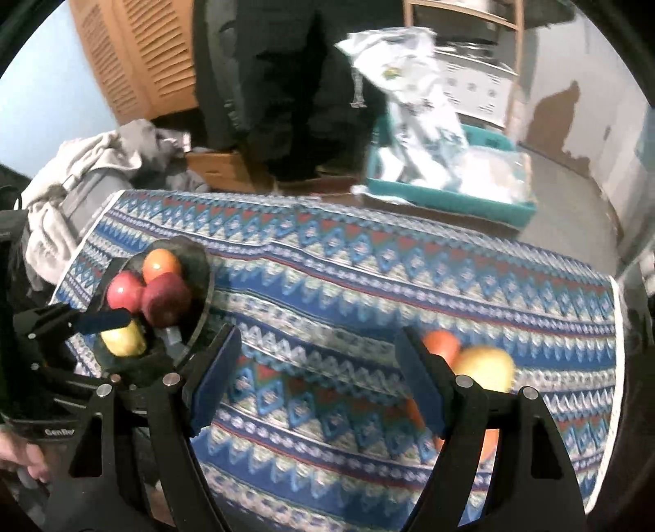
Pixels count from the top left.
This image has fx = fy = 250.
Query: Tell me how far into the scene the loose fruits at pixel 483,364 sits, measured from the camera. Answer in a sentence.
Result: Relative to the camera, the loose fruits at pixel 483,364 sits at a depth of 18.0 cm.
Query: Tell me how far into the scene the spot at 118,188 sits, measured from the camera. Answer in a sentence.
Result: Relative to the camera, the spot at 118,188 sits at a depth of 52.5 cm.
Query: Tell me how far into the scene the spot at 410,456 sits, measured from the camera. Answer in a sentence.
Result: Relative to the camera, the spot at 410,456 sits at a depth of 18.9 cm.
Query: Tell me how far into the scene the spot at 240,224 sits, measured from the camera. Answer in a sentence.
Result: Relative to the camera, the spot at 240,224 sits at a depth of 38.5 cm.
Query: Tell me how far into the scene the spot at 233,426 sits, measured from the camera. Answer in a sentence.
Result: Relative to the camera, the spot at 233,426 sits at a depth of 20.9 cm.
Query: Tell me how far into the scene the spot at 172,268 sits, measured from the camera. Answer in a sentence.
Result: Relative to the camera, the spot at 172,268 sits at a depth of 32.1 cm.
